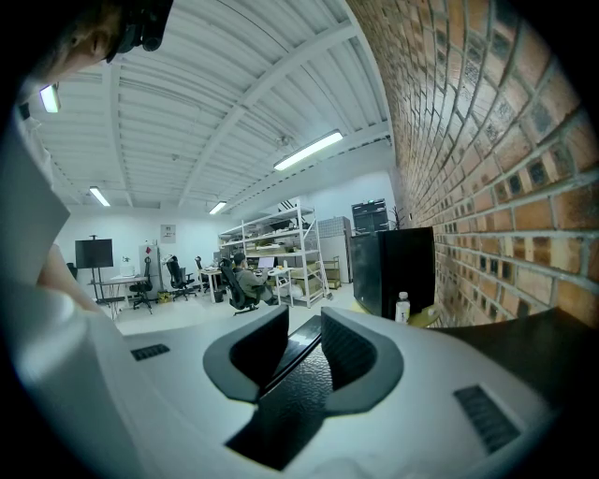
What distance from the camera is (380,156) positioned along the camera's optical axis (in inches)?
85.97

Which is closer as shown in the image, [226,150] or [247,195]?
[226,150]

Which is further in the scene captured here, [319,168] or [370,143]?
[319,168]

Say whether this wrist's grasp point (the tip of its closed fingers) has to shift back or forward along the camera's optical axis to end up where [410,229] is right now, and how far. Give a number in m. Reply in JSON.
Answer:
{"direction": "forward", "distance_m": 0.525}

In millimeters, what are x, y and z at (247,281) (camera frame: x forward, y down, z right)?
(1963, 667, -783)

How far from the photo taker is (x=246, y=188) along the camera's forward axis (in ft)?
12.583

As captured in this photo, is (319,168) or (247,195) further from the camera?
(247,195)

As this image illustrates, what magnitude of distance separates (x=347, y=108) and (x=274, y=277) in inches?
117.69

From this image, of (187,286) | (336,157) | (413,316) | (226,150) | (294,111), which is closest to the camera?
(413,316)

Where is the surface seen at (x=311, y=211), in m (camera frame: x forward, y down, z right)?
(2.996, -0.522, 0.231)

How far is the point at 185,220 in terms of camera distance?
3.669 metres

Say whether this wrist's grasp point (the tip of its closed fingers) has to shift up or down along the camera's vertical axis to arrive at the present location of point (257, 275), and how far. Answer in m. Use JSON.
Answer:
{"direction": "down", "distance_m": 0.619}

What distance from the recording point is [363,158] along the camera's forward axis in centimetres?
238.1

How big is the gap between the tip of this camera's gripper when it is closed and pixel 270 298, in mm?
2426

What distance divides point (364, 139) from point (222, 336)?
2786 millimetres

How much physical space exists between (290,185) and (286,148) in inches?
45.30

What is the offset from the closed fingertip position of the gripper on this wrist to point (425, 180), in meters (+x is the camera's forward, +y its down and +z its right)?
(0.655, -0.448, 0.885)

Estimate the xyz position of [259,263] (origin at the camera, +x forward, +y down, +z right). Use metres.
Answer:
(2.917, 0.583, -0.870)

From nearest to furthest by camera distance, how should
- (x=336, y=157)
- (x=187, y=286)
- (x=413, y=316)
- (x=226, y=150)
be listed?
(x=413, y=316), (x=226, y=150), (x=336, y=157), (x=187, y=286)

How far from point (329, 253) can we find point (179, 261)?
4414mm

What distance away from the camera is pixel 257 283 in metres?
2.013

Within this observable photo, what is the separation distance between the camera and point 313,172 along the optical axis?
3052 mm

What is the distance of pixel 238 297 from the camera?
78.42 inches

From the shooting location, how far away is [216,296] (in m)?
2.892

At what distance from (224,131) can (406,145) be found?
83.54 inches

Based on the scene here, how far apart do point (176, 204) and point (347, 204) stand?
5.225m

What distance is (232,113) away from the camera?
49.76 inches
